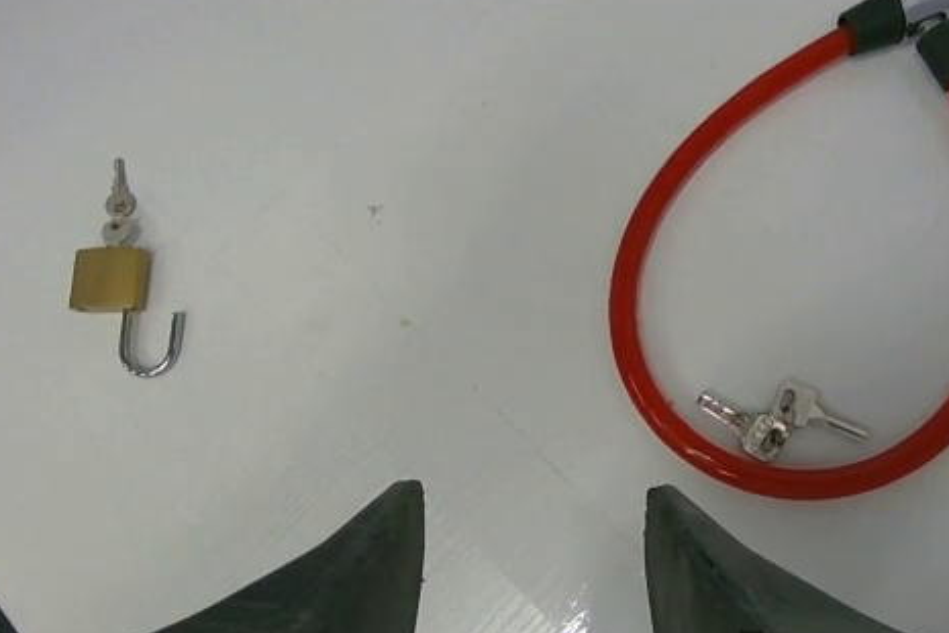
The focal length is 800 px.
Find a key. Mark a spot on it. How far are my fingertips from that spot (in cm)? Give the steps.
Where the fingertips would meet: at (534, 505), depth ≈ 14.9 cm
Key: at (801, 407), depth ≈ 33.6 cm
Forward = object depth − fingertip depth = 33.6 − 14.9 = 18.7 cm
Right of the fingertips ≈ 11.1 cm
Down from the fingertips ≈ -1.8 cm
Total distance = √(forward² + right² + down²) = √(18.7² + 11.1² + (-1.8)²) = 21.8 cm
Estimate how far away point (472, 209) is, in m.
0.38
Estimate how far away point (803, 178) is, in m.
0.36
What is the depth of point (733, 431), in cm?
34.1
